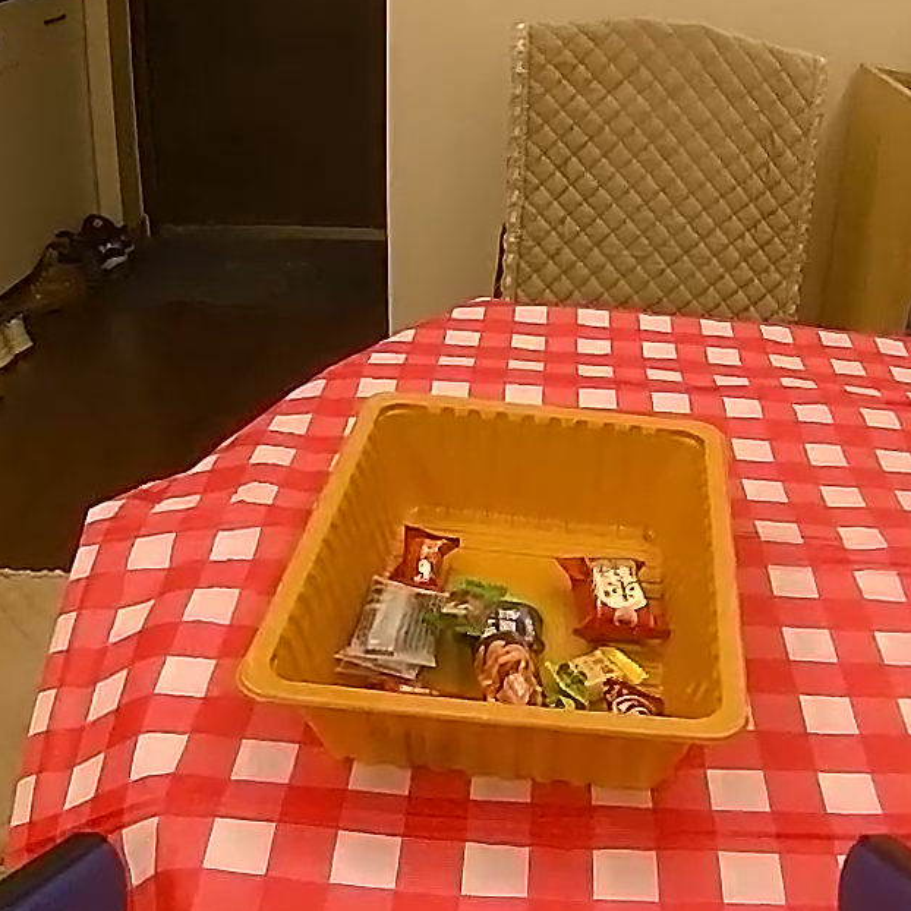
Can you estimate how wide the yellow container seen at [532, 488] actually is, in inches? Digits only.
8.5
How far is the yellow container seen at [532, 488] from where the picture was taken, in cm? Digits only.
67.4
